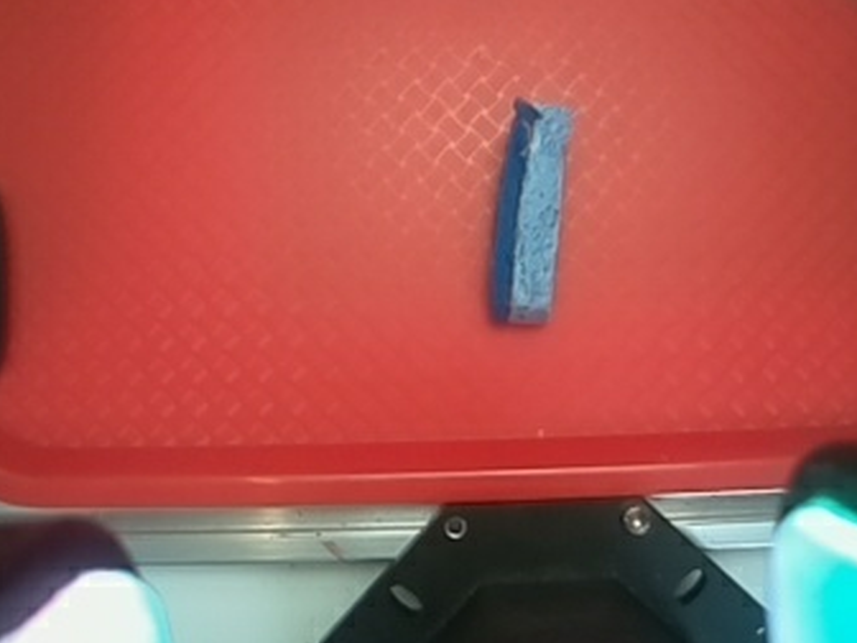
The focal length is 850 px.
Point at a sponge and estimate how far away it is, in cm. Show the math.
Position in the image: (531, 213)
Edges: (518, 325), (539, 104)
Size in pixels = sqrt((539 - 518)**2 + (325 - 104)**2) = 222 px
Real size ~ 7.0 cm
Depth = focal length * real size / size in pixels = 850 * 7.0 / 222 = 26.8 cm
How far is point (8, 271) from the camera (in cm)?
27.4
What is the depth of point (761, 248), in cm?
28.3
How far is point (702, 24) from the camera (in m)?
0.29
